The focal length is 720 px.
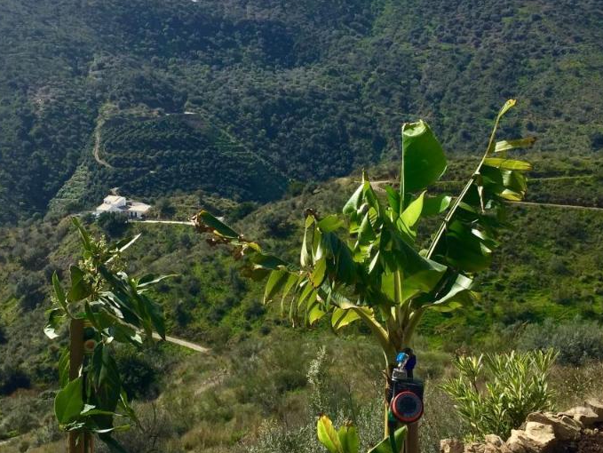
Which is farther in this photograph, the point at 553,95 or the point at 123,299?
the point at 553,95

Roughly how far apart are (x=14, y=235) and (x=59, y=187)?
1206 cm

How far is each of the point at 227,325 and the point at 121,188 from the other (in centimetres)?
2354

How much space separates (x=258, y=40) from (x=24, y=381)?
188 feet

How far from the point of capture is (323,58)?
71.0 metres

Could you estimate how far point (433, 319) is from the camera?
70.6 feet

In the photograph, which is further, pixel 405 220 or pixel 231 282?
pixel 231 282

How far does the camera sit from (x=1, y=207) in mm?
43379

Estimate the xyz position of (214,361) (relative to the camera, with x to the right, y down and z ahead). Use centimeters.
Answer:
(-251, 388, 2060)

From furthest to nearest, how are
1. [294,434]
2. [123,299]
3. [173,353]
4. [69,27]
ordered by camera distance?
[69,27] > [173,353] > [294,434] > [123,299]

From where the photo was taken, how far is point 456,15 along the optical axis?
2851 inches

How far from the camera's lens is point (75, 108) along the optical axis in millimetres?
53613

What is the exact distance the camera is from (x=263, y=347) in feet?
62.0

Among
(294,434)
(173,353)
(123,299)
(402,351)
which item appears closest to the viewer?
(123,299)

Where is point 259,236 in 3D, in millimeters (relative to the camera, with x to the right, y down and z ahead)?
(-1542, 376, 26369)

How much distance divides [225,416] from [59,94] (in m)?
46.0

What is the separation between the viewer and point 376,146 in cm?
5263

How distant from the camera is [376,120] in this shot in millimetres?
55713

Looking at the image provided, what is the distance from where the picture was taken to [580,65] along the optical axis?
56419 mm

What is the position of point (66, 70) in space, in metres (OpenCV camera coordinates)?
(-19.62, -12.99, 59.30)

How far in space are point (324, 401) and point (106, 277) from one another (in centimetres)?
444

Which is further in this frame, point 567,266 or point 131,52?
point 131,52

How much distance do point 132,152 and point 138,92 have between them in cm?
1073
